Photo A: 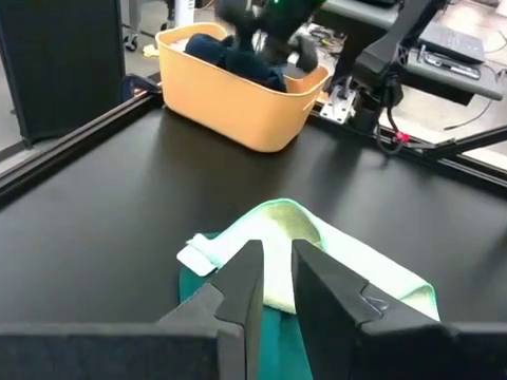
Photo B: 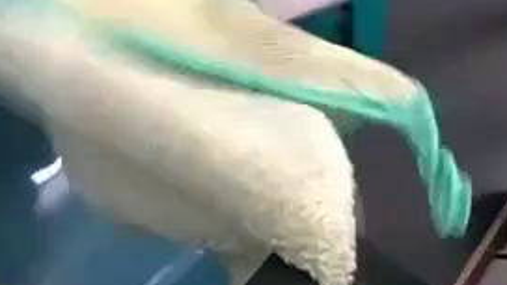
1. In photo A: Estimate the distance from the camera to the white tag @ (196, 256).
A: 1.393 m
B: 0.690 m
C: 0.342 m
C
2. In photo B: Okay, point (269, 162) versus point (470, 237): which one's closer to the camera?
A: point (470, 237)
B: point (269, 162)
B
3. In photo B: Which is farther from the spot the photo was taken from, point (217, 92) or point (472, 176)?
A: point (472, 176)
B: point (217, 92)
A
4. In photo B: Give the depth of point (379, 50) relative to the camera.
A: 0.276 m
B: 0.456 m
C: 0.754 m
B
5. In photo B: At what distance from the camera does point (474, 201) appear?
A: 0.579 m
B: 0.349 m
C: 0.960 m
A
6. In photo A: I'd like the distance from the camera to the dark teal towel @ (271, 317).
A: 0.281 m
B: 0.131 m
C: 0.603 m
A
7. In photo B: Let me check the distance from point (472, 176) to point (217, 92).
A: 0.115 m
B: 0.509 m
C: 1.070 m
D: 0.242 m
B
